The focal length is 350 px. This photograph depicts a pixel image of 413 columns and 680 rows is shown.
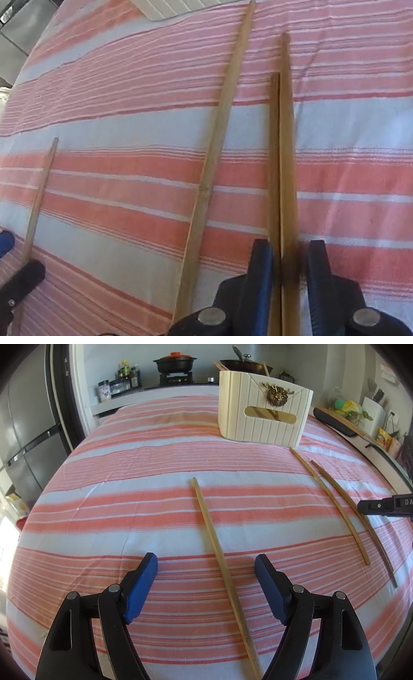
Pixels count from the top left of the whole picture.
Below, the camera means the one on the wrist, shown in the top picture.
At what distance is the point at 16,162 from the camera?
34.2 cm

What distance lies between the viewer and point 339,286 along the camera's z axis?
0.09m

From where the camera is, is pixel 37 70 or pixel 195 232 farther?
pixel 37 70

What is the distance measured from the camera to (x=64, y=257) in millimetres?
217

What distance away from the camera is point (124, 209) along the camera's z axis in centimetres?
19.5

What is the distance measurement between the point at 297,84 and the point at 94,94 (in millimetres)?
188

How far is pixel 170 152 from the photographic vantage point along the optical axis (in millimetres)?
191

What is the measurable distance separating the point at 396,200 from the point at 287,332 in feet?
0.21

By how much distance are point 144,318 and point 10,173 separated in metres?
0.27

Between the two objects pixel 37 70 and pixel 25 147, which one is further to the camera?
pixel 37 70

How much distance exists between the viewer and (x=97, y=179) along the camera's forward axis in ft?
0.74

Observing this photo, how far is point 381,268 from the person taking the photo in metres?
0.10

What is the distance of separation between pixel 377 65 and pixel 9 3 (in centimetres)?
121.7

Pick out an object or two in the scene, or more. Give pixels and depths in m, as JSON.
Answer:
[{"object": "chopstick", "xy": [287, 162], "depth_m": 0.144}]

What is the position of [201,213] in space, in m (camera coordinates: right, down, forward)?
(-0.003, 0.021, 0.161)

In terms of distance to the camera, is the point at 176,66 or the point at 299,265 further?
the point at 176,66

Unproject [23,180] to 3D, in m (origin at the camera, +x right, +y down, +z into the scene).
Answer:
(-0.184, 0.013, 0.310)

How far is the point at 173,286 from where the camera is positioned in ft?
0.51
